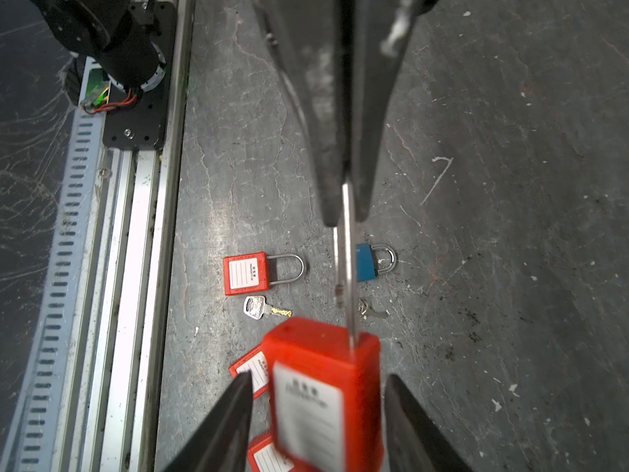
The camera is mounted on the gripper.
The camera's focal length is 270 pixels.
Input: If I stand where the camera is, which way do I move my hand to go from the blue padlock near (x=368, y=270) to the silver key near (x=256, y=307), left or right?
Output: left
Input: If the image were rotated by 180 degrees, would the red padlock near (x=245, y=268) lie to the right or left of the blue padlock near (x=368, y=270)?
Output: right
